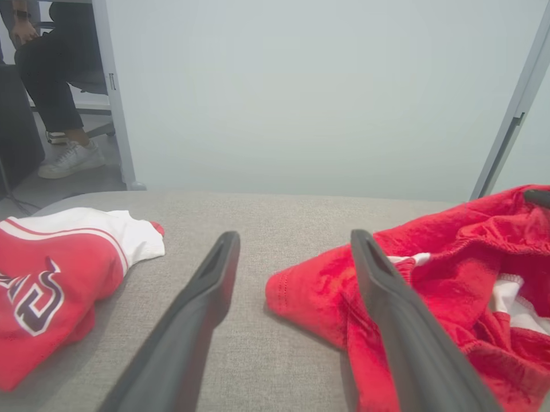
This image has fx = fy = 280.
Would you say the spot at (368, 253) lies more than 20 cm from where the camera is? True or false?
false

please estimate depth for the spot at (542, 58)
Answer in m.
Approximately 0.604 m.

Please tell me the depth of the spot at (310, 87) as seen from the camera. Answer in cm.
The camera is 63.3 cm from the spot at (310, 87).

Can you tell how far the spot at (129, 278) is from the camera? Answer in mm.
The depth is 278 mm.

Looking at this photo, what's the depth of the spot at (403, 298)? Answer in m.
0.071 m, roughly.

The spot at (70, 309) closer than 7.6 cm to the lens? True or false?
false

